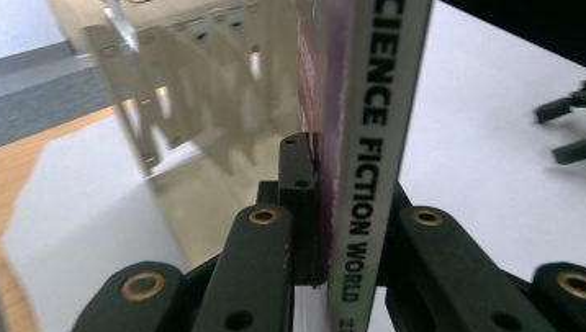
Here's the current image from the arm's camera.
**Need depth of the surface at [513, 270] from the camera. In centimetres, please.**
About 32.9 centimetres

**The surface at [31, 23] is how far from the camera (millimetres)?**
About 1554 millimetres

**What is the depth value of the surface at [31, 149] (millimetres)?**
About 424 millimetres

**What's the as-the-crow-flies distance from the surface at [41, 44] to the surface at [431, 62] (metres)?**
About 1.730 metres

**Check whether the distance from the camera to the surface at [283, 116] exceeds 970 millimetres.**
No

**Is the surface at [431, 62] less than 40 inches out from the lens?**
Yes

